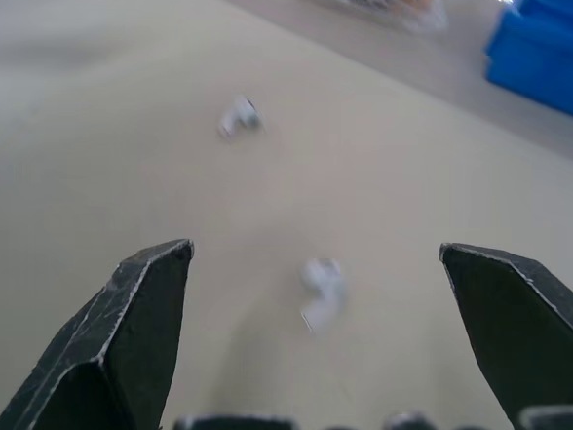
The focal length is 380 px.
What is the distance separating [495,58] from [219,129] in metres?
0.253

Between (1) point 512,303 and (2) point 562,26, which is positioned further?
(2) point 562,26

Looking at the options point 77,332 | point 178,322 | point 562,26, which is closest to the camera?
point 77,332

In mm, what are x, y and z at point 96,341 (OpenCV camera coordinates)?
(-29, 19, 59)

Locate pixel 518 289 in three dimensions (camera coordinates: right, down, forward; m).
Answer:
(0.044, 0.014, 0.070)

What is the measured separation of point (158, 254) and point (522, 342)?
7.4 centimetres

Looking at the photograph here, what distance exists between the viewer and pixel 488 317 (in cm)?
8.1

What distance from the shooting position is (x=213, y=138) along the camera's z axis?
0.205 metres

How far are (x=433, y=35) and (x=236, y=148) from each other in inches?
10.14

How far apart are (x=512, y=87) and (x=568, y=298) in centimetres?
31.9

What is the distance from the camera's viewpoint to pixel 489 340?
0.265 ft

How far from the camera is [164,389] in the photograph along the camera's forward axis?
3.03 inches

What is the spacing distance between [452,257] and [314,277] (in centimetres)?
6.2

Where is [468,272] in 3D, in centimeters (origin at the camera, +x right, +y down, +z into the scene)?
(4.3, 1.3, 8.8)

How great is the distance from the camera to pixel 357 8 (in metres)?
0.357

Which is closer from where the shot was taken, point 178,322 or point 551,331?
point 551,331

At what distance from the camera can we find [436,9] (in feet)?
1.193

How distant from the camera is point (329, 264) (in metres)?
0.152

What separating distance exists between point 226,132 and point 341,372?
0.458ft

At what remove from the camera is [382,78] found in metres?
0.287

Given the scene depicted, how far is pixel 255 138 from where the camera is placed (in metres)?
0.210

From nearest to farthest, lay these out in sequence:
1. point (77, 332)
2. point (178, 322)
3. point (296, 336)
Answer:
point (77, 332), point (178, 322), point (296, 336)

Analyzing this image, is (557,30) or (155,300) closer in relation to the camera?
(155,300)
